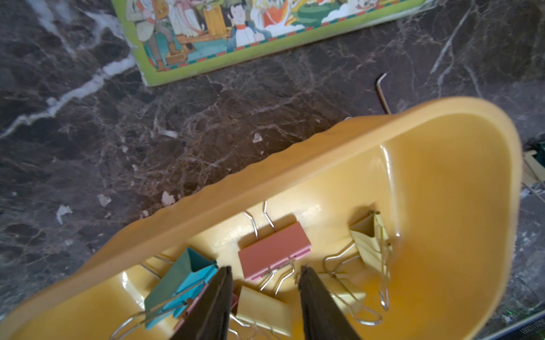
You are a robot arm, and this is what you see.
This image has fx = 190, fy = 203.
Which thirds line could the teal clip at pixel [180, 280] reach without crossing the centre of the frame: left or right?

Left

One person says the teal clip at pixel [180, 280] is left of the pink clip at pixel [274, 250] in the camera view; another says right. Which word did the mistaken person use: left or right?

Right

